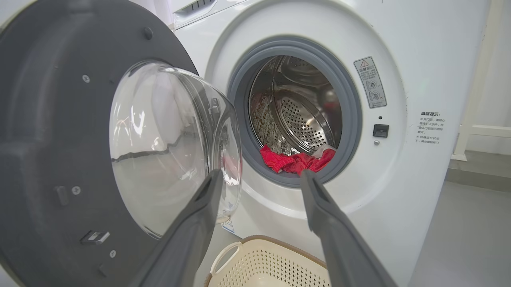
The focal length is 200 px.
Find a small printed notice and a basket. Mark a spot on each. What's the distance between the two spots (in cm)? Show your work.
Small printed notice: pixel (428, 132), depth ≈ 27.7 cm
Basket: pixel (266, 263), depth ≈ 60.1 cm
Offset in the image plane ≈ 42.3 cm
Depth offset = 60.1 − 27.7 = 32.4 cm
Distance = √(offset in the image plane² + depth offset²) = √(42.3² + 32.4²) = 53.3 cm
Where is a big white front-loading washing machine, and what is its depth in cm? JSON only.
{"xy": [341, 74], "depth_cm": 33.5}
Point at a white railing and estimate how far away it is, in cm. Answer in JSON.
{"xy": [469, 128], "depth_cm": 89.2}
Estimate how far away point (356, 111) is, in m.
0.342
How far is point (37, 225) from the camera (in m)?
0.138
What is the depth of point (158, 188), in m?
0.243
